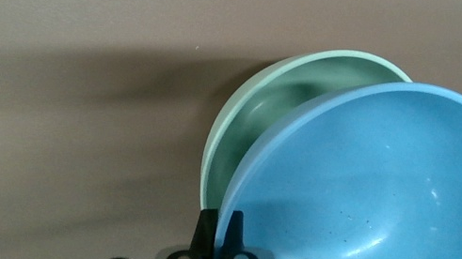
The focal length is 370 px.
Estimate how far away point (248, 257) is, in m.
0.119
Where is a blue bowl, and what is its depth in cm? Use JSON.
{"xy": [392, 184], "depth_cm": 17.1}
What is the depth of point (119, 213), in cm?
21.5
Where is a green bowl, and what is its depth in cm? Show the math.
Pixel: (294, 81)
Edges: (203, 163), (369, 53)
Apparent size = √((369 - 203)² + (163 - 53)²) = 199 px
True size ≈ 10.1 cm
Depth = focal length × true size / apparent size = 370 × 10.1 / 199 = 18.8 cm
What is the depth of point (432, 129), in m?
0.153
